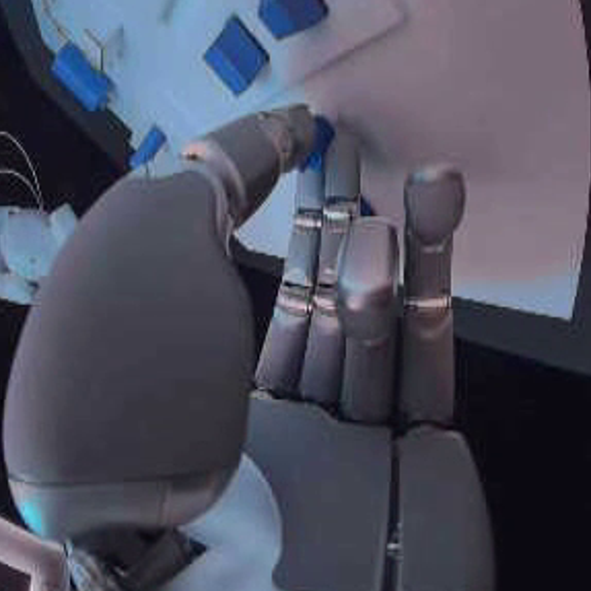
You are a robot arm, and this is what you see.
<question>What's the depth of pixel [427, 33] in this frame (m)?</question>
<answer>0.070 m</answer>
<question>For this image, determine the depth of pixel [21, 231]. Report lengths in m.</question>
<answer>0.235 m</answer>
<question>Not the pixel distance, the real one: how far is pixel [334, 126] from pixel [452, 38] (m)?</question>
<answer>0.068 m</answer>
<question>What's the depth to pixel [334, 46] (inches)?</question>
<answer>3.3 in</answer>
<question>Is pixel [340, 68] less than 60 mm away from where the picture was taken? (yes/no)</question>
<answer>no</answer>
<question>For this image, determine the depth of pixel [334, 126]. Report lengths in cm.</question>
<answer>12.7 cm</answer>
